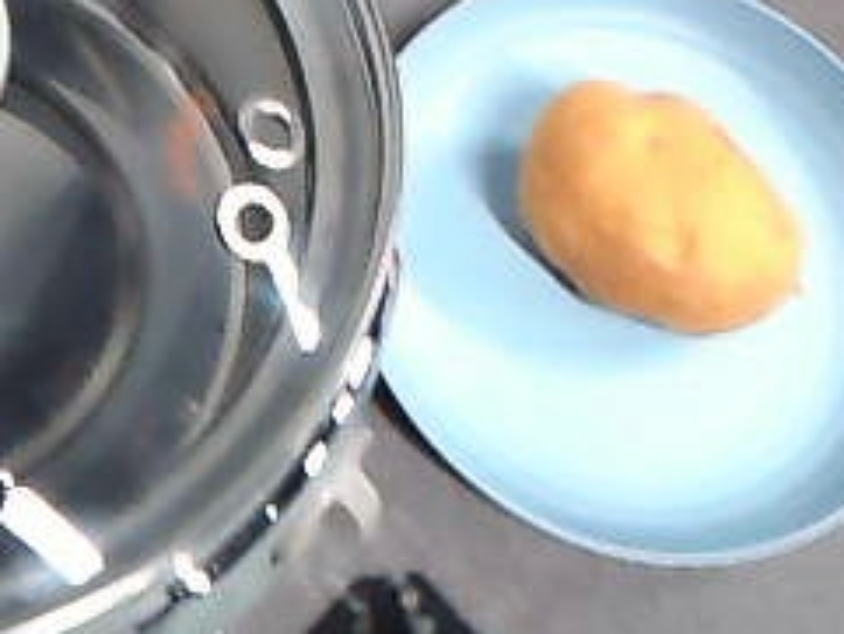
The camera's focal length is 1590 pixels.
Would the potato be too wide to fit between fingers spread 40 millimeters apart?
A. No
B. Yes
B
If the potato were picked up and set down at the plate @ column 821, row 415, which way would it have moved across the image: left or right?
A. left
B. right
B
On the screen, to get to the plate @ column 821, row 415, which vertical direction does the potato need to take?
A. up
B. down
B
